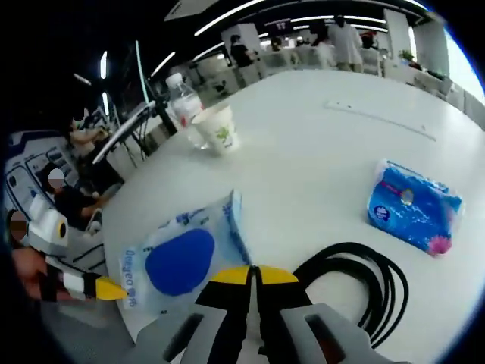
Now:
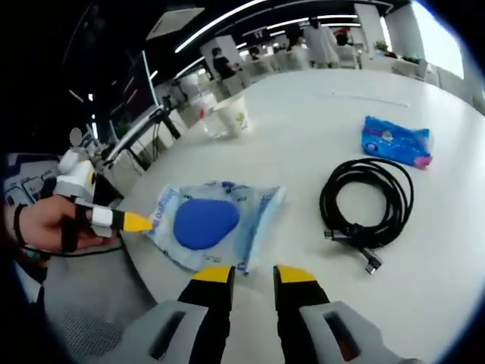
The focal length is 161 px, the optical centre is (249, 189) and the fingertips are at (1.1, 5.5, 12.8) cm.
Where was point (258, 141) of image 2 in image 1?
[240, 167]
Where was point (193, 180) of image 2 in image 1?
[163, 210]
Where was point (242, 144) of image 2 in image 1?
[223, 167]
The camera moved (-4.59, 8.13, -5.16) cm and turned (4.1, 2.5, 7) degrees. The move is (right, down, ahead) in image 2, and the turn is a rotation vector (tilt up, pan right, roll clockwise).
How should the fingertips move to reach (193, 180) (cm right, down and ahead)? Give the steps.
Match in image 1: (163, 210)
Lens distortion: noticeable, but triangulation still works here
Without the rotation = (163, 210) rotated by (-4.1, -2.5, -7) degrees = (156, 234)
Parallax in y = 234 - 180 = 54 px
Pixels from centre = 234 - 189 = 45 px
Depth = (focal length × move down - pixels from centre × move ahead) / parallax = (161 × 8.13 - 45 × (-5.16)) / 54 = (1308.93 - (-232.2)) / 54 = 1541.13 / 54 = 28.5 cm
Right of the camera ≈ -10.4 cm
Down from the camera ≈ -1.6 cm
From the fingertips = (right, down, depth) - fingertips = (-10.4, -1.6, 28.5) - (1.1, 5.5, 12.8) = (-11.5, -7.1, 15.7) cm
Between the fingers? no
